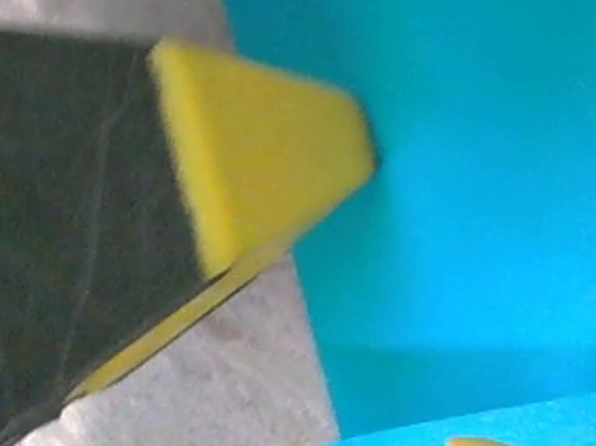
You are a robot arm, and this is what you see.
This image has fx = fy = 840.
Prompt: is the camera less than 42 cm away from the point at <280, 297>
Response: Yes.

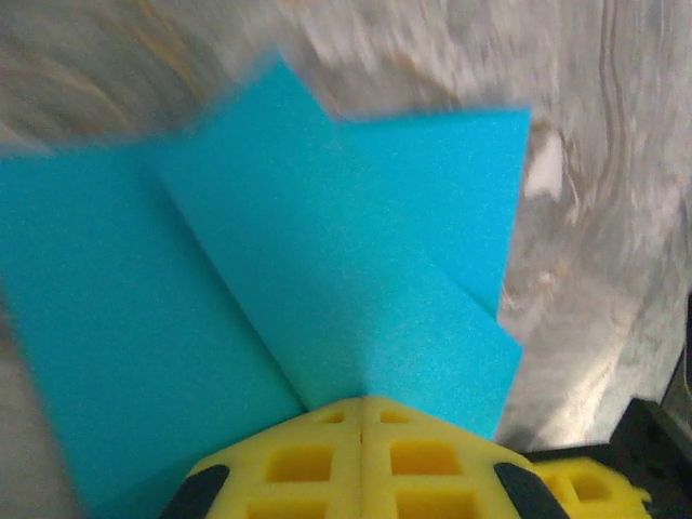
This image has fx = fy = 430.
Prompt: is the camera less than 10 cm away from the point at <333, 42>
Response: Yes.

